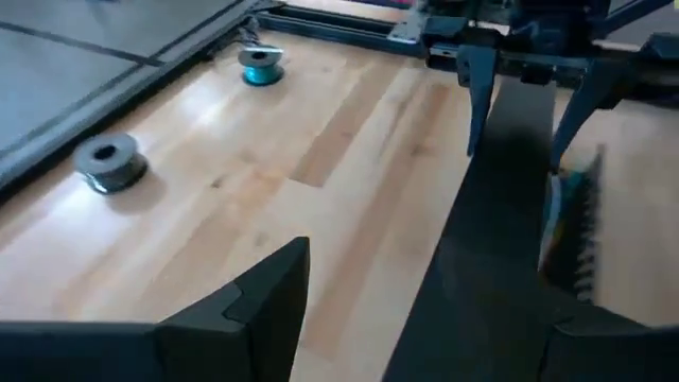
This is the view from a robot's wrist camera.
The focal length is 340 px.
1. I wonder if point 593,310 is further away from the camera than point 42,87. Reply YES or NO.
NO
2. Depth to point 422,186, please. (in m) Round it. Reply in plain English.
I'd say 0.39 m.
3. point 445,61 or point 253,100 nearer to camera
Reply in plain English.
Point 445,61, by the look of it.
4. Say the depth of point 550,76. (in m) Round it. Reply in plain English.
0.26 m or so.
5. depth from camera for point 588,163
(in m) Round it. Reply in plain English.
0.41 m, roughly.
